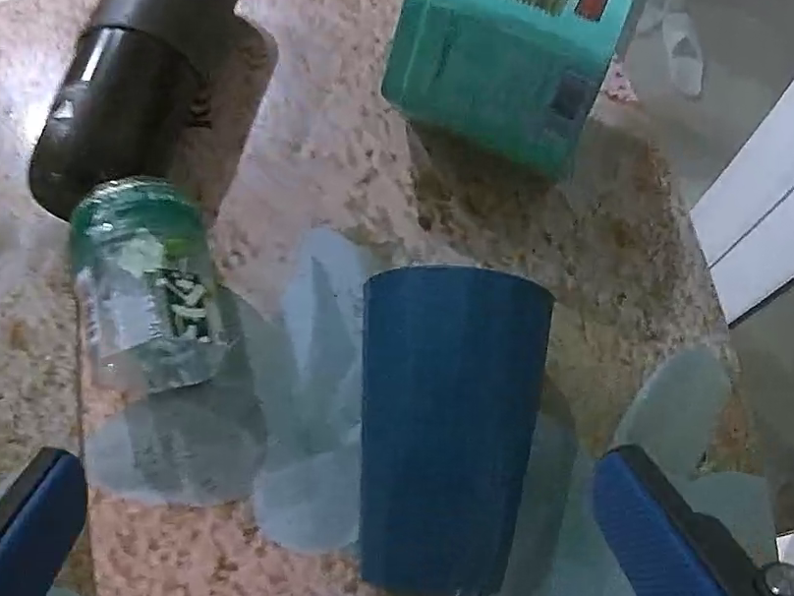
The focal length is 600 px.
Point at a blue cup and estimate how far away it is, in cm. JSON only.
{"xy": [454, 337], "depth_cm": 20.2}
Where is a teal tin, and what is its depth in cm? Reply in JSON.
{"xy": [503, 44], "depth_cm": 22.3}
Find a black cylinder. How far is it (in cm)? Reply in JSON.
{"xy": [159, 35], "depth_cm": 26.8}
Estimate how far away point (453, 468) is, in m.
0.195
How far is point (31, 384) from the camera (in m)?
0.274
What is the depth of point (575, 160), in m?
0.304
